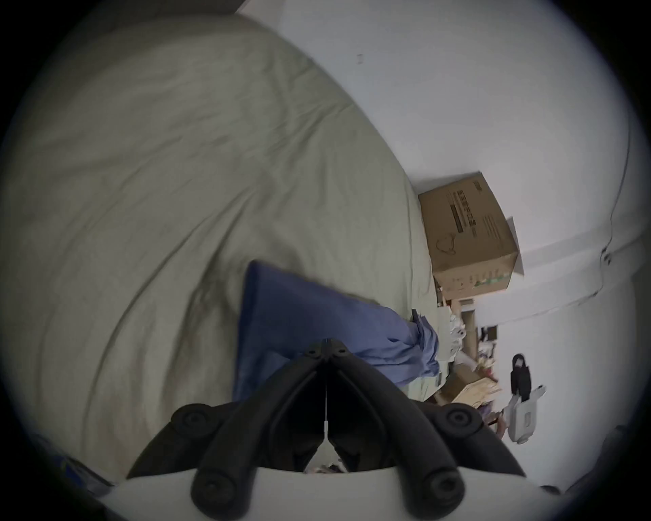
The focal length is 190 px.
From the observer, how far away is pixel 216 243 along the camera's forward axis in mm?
155

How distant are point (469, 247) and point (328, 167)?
0.906m

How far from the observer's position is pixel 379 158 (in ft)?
1.926

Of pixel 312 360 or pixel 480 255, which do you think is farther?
pixel 480 255

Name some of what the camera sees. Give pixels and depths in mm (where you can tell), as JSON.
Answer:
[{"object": "green sheet", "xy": [148, 184]}, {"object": "box", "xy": [468, 236], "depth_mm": 846}, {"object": "blue shirt", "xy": [310, 316]}]

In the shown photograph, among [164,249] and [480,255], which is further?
[480,255]

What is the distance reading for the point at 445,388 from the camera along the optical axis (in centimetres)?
108.9

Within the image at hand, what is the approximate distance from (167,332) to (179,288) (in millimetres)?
37

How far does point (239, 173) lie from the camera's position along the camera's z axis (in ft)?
0.606

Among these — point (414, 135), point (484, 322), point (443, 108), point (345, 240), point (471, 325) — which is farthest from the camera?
point (484, 322)

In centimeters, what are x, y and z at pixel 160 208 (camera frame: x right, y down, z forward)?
(-13.9, -4.5, 11.9)

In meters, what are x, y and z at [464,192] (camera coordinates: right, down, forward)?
(0.861, -0.429, 0.952)

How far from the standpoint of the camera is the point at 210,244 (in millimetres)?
151

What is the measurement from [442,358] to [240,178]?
101.4cm

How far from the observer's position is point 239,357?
0.480ft

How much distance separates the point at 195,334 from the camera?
12.5cm

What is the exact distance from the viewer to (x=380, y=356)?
29.3 cm

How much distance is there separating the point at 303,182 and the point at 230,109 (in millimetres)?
150
